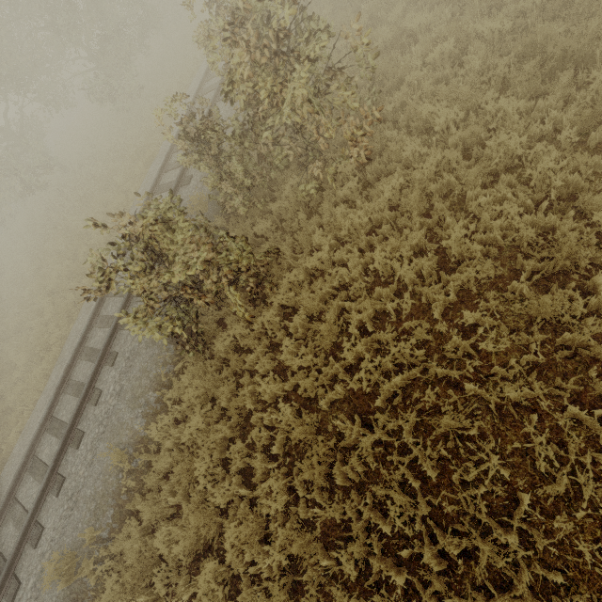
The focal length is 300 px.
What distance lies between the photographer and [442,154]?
5.93m

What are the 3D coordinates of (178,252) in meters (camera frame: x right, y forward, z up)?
(-2.31, 5.67, 0.91)

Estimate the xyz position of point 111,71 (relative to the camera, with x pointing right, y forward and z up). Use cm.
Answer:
(-1028, 1633, 1248)

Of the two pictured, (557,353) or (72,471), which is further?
(72,471)

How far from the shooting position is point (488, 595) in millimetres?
3623

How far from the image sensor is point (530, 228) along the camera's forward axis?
4512 millimetres

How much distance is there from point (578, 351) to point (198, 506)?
6509 millimetres

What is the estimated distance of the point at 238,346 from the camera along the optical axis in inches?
280

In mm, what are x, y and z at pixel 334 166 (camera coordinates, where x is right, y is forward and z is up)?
(804, 7250, 3251)

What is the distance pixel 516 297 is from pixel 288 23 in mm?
6160

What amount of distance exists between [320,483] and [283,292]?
3589 millimetres

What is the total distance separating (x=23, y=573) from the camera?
6.71m

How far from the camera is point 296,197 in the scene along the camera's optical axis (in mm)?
7445

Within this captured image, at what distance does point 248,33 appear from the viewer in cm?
595

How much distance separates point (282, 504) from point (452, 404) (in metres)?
3.17

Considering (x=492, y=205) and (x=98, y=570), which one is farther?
(x=98, y=570)

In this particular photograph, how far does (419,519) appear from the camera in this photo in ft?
13.6

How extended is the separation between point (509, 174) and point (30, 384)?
14798mm

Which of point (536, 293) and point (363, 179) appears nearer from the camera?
point (536, 293)

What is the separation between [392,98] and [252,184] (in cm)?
410

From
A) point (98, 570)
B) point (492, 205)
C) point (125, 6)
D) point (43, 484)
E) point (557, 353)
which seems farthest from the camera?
point (125, 6)

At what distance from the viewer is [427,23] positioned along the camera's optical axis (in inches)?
307

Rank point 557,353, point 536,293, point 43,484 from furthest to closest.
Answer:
point 43,484 > point 536,293 > point 557,353
